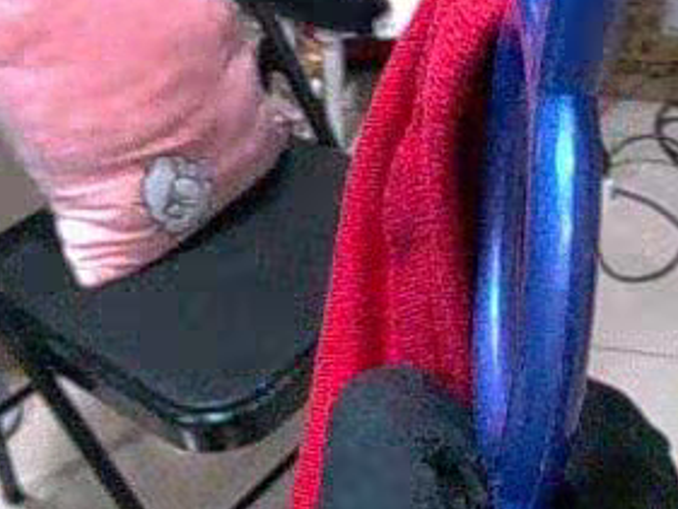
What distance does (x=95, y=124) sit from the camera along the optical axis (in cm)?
85.6

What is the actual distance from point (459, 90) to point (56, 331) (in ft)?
2.69

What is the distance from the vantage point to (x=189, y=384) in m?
0.80

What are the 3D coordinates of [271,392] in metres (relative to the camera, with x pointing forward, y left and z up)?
(0.796, 0.053, -0.113)

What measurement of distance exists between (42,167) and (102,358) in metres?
0.18

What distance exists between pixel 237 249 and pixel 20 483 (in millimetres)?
457

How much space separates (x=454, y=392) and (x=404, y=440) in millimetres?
20

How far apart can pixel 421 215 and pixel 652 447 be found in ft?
0.12

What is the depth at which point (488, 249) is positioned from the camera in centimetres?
8.4

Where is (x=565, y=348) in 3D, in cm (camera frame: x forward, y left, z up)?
(6.4, -1.5, -0.6)

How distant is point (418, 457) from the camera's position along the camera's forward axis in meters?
0.07

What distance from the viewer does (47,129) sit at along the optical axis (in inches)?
33.48

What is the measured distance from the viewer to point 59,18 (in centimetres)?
81.4

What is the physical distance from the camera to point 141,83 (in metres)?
0.86

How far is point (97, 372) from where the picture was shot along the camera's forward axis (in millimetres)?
828

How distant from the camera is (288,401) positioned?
2.662ft

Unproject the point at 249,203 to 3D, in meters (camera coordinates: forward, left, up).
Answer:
(0.987, 0.086, 0.049)

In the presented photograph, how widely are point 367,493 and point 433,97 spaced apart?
4.5cm
